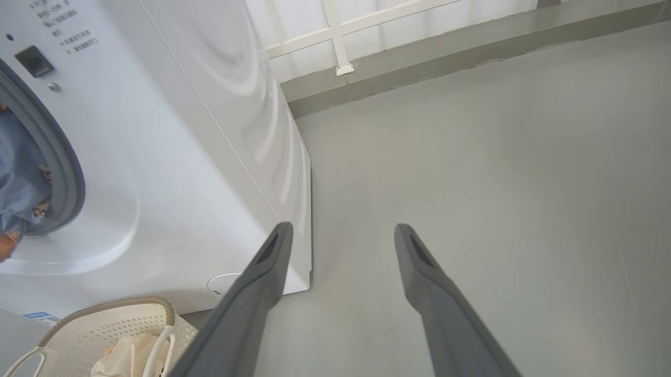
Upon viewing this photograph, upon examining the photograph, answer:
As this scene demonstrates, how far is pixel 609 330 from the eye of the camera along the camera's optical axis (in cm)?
30.1

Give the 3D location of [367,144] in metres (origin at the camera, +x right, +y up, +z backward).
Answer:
(0.090, 0.122, -0.737)

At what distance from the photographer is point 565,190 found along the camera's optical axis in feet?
1.50

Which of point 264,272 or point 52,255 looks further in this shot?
point 52,255

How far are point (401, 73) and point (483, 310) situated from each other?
0.78 metres

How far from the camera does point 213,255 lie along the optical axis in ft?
1.16

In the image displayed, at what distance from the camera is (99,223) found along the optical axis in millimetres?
323

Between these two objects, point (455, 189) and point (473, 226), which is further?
point (455, 189)

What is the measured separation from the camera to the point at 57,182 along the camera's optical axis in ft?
0.90

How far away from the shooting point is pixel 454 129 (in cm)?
67.4

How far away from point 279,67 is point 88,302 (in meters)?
0.92

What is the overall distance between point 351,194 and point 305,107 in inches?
19.29

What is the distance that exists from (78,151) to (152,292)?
26.9 centimetres

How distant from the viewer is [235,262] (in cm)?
36.9

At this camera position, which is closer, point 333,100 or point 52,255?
point 52,255

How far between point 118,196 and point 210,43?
20.8 centimetres

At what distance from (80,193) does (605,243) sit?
0.72 m

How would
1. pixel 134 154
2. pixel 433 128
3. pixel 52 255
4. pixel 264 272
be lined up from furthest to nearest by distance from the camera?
pixel 433 128, pixel 52 255, pixel 134 154, pixel 264 272

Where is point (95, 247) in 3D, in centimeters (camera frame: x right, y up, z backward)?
(-33.9, -8.5, -35.0)

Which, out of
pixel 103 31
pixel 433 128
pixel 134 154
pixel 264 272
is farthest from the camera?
pixel 433 128

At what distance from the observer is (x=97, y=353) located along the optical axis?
17.33 inches

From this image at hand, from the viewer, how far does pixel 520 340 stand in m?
0.33

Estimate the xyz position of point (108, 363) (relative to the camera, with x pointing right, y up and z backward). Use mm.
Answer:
(-348, -269, -371)
